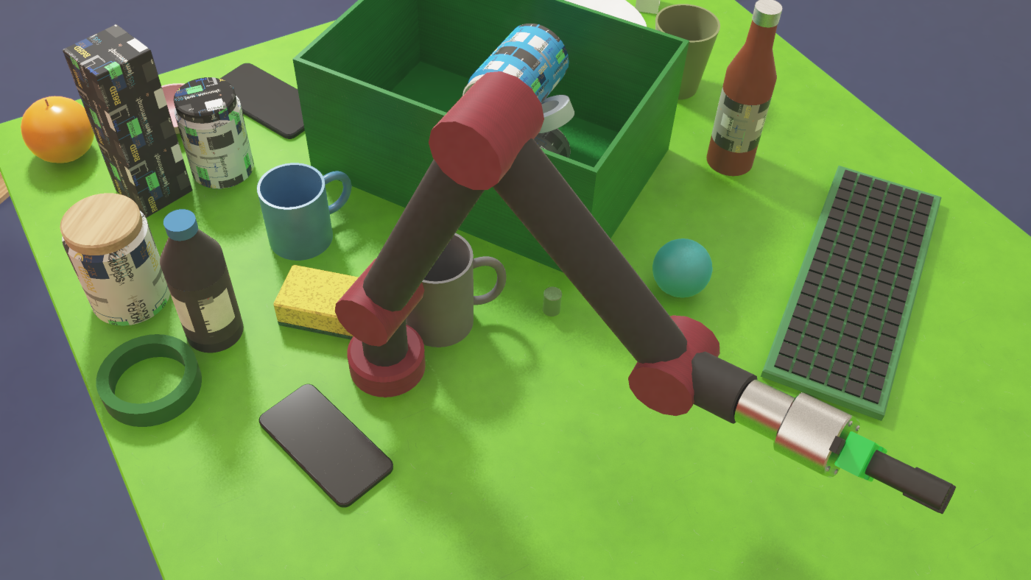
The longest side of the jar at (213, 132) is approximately 133 millimeters.
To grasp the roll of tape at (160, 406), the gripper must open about 98 millimeters.
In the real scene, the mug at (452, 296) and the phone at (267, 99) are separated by 483 millimeters, point to point.
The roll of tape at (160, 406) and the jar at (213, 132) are 341 millimeters apart.
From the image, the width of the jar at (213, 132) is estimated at 75 millimeters.
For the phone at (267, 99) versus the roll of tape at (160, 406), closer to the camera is the roll of tape.
